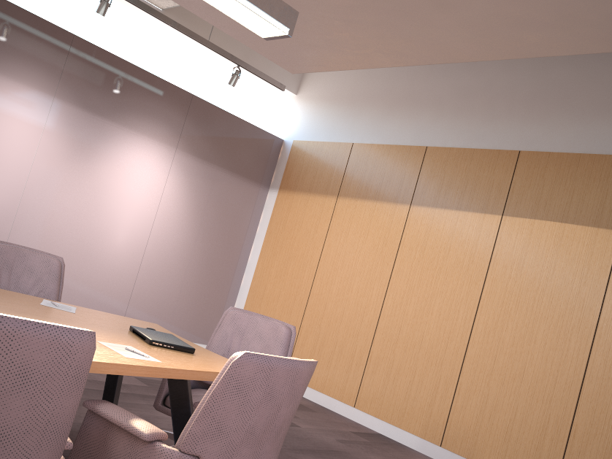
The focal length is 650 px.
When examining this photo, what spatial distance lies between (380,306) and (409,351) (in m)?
0.62

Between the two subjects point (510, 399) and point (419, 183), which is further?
point (419, 183)

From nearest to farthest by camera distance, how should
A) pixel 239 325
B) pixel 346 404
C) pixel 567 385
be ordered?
pixel 239 325
pixel 567 385
pixel 346 404

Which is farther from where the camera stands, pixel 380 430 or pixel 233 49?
pixel 233 49

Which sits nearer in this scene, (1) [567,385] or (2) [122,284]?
(1) [567,385]

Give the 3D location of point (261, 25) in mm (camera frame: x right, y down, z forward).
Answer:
(-228, -1032, 3281)

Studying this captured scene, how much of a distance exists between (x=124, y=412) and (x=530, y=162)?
16.6 ft

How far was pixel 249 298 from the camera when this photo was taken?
842cm

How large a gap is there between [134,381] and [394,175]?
3588 mm

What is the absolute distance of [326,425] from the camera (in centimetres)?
616

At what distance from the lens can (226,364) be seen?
203cm

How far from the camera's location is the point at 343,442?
221 inches

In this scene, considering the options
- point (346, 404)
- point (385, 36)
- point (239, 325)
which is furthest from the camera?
point (346, 404)

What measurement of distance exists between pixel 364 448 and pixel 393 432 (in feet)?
2.91

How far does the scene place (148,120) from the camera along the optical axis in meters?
7.35

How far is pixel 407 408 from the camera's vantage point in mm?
6407

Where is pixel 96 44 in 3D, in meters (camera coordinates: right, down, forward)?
(-2.34, -2.06, 7.15)

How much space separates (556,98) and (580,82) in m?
0.24

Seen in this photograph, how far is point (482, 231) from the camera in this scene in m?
6.36

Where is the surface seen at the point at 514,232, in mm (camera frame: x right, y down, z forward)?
(1947, 28, 6128)

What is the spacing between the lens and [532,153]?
6214 millimetres

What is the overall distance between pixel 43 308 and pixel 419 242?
453 centimetres

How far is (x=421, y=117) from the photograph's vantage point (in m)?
7.26
